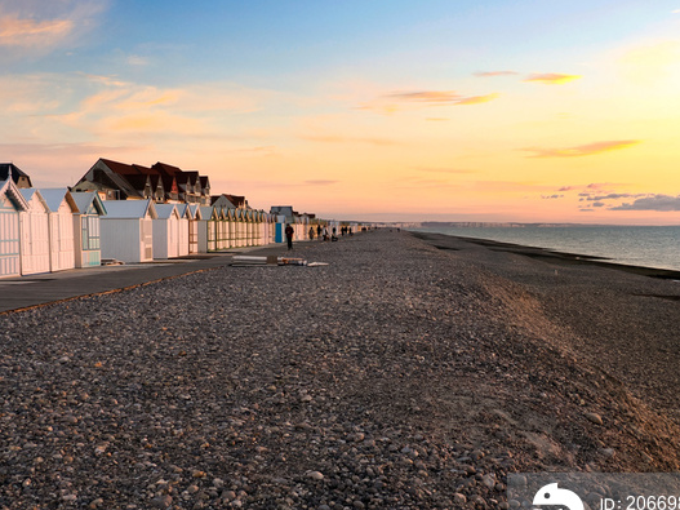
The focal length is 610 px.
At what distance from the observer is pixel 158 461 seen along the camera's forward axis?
5.86 metres

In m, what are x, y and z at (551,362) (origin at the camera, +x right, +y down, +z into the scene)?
(3.78, 1.93, 11.10)

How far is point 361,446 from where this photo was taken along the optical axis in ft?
21.2

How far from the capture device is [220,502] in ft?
16.8

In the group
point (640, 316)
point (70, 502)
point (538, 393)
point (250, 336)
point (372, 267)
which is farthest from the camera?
point (372, 267)

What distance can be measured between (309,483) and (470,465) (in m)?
1.67

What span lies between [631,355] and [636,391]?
397 centimetres

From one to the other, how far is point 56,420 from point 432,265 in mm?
30452

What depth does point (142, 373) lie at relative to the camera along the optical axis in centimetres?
900

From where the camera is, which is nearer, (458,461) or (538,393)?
(458,461)

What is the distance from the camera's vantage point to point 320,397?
8.21 meters

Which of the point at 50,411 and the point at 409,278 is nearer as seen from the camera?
the point at 50,411

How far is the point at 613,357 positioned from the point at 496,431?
972 centimetres

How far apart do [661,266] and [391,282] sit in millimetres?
42987

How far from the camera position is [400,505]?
5246 millimetres

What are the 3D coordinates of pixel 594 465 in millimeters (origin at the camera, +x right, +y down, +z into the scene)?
(2720, 2262, 6614)

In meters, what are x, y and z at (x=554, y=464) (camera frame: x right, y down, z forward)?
(2.25, 2.20, 6.46)

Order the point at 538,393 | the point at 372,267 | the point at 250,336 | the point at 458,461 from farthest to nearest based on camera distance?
the point at 372,267 > the point at 250,336 > the point at 538,393 > the point at 458,461

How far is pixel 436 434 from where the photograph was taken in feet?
22.5

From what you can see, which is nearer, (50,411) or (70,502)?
(70,502)

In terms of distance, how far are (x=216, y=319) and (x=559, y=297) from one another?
59.8 feet

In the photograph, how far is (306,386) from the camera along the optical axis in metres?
8.67

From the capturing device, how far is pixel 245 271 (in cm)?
2877
